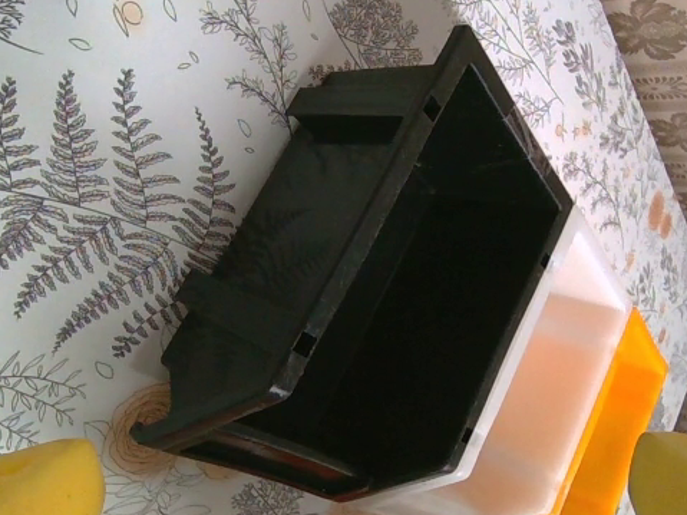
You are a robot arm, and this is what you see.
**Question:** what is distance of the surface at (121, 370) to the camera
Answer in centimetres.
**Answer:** 21.7 cm

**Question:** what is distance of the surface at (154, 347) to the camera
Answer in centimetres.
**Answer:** 22.4 cm

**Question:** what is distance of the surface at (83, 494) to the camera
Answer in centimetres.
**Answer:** 9.0 cm

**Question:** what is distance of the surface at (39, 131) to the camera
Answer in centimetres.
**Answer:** 18.3 cm

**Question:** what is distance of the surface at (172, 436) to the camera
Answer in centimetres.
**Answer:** 18.8 cm

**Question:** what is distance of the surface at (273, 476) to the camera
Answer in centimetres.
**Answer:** 23.4 cm

